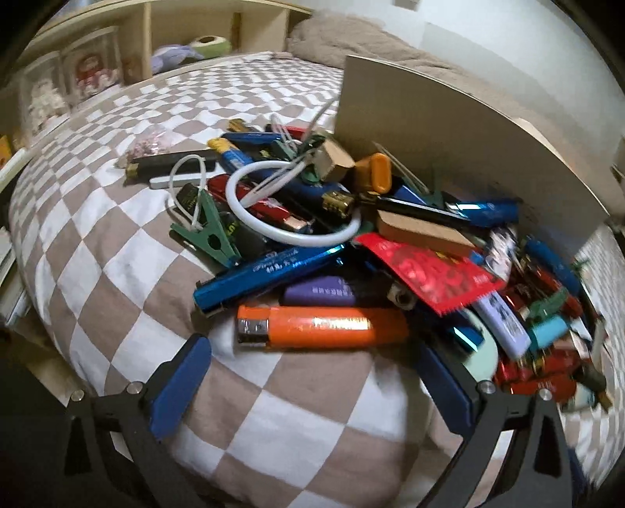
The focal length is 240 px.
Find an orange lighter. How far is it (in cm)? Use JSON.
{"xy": [272, 327], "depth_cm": 10.2}
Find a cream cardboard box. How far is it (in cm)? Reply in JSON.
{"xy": [484, 154], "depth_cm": 14.2}
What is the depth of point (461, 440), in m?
0.080
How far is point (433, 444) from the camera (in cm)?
8.0
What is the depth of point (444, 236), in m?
0.116
